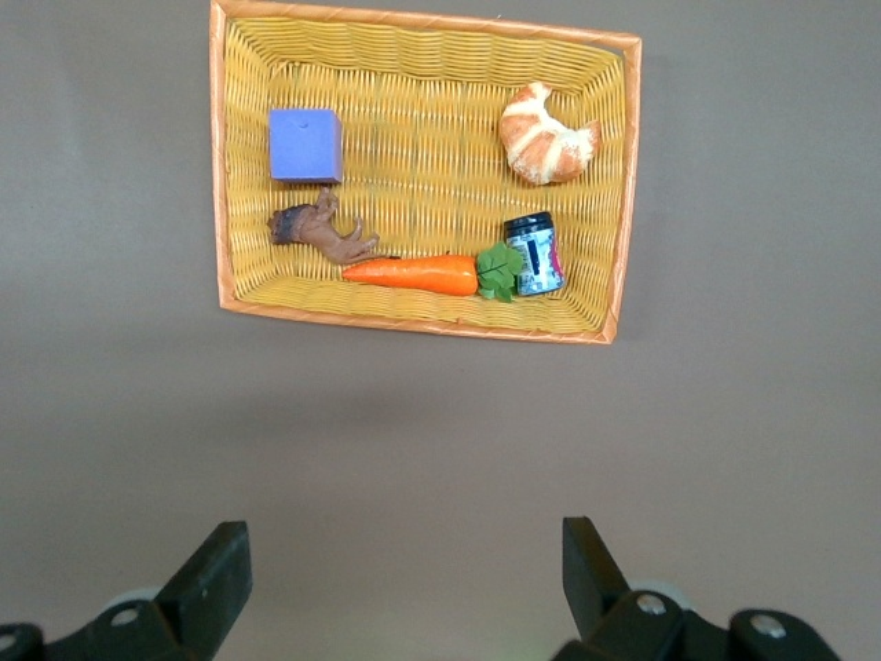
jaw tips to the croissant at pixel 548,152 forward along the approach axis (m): 0.365
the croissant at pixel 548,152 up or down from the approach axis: up
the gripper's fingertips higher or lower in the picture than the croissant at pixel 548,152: lower
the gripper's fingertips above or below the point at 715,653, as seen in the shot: above
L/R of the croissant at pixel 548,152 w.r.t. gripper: right
